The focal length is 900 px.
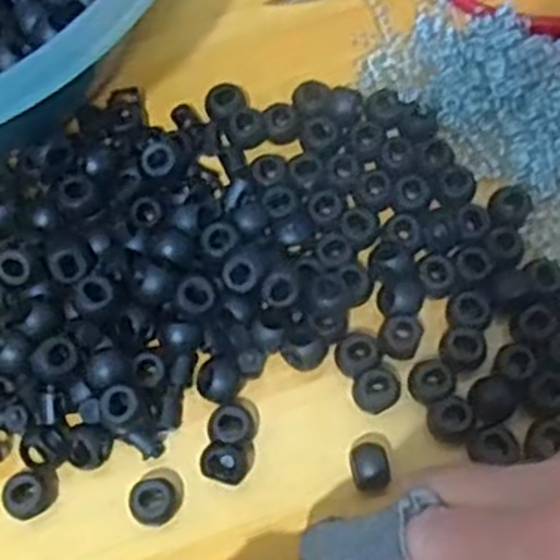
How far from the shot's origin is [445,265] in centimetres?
35.9

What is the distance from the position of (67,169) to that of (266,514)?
16.0 centimetres

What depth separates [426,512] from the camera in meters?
0.263

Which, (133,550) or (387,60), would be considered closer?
(133,550)

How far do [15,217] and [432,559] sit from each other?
0.213 m

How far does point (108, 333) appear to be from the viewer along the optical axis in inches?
13.37

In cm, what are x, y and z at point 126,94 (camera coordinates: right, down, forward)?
(-6.8, -8.1, 39.5)

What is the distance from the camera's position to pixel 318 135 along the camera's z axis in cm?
38.4

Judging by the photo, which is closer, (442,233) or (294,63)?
(442,233)

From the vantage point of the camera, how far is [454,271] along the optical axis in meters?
0.357

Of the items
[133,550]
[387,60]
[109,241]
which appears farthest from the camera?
[387,60]

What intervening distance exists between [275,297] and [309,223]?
0.042 m

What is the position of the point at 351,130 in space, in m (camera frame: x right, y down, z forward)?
(0.030, -0.063, 0.385)

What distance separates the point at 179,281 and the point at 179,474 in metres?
0.073

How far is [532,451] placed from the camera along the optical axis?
330 mm

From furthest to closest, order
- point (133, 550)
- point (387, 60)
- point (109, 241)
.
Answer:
point (387, 60), point (109, 241), point (133, 550)

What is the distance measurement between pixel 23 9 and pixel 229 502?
20.0cm

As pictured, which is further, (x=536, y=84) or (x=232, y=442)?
(x=536, y=84)

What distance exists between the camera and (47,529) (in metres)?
0.330

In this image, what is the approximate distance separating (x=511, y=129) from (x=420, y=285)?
0.082m

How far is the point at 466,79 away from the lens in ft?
1.270

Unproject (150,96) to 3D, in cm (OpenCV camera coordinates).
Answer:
(-5.8, -8.2, 40.2)

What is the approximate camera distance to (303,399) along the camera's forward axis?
0.351m
